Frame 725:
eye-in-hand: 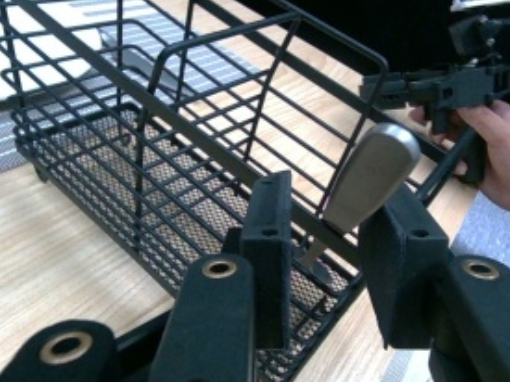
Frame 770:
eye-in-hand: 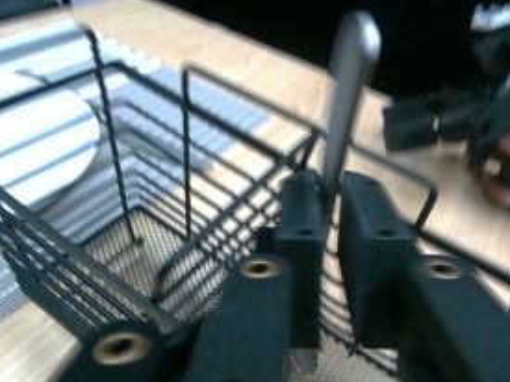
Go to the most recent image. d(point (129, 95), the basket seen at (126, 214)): 19.6 centimetres
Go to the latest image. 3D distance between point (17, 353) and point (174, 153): 18.8 centimetres
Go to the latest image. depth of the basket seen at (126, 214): 25.9 centimetres
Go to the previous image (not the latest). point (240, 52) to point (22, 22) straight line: 21.2 centimetres
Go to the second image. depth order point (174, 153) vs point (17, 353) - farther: Point (174, 153)
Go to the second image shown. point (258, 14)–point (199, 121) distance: 113.3 centimetres
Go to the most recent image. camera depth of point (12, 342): 22.9 centimetres
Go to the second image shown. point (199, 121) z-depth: 39.5 centimetres
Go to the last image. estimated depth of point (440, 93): 35.7 centimetres
